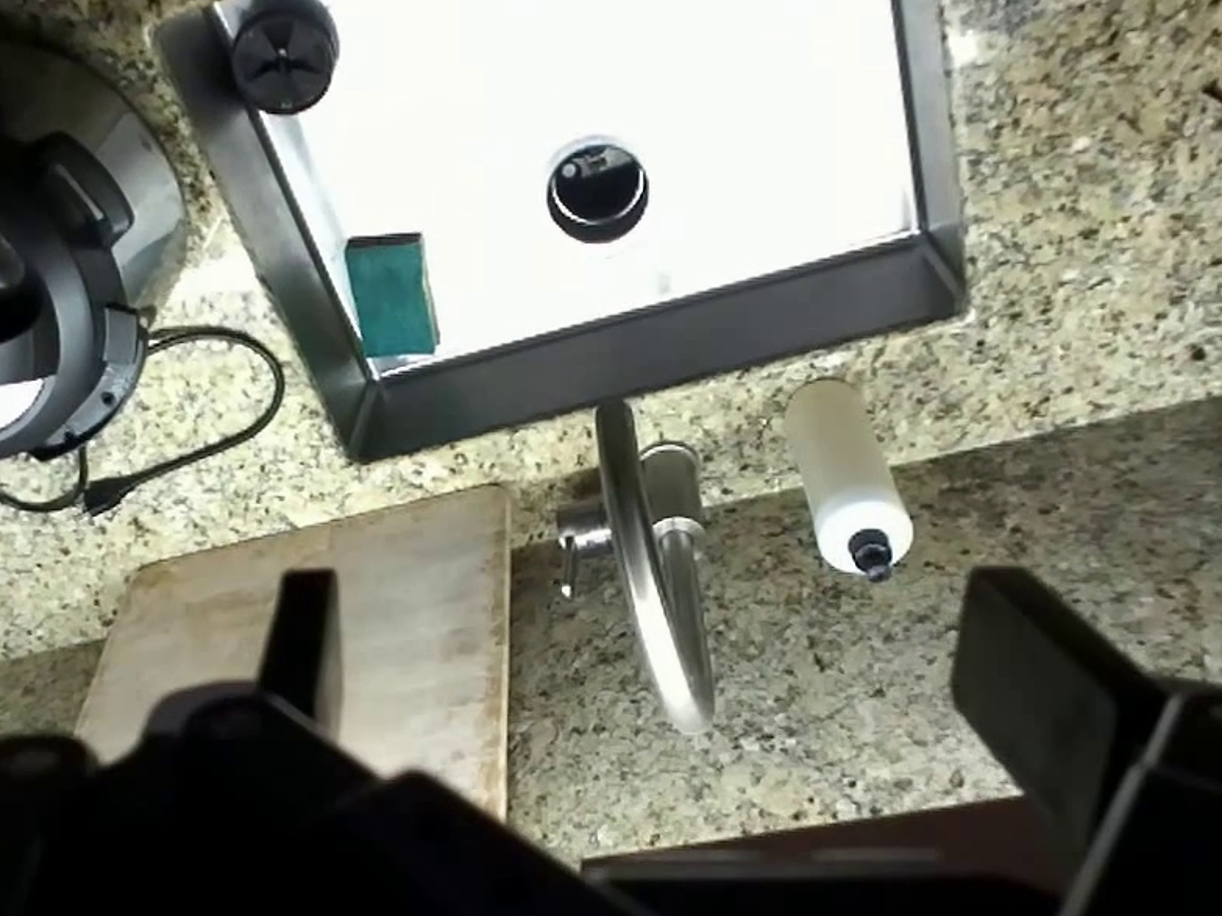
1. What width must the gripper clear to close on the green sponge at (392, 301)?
2.8 inches
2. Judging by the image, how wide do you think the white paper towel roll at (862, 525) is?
2.4 inches
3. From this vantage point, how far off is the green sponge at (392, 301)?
42.4 inches
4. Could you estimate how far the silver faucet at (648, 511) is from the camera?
25.4 inches
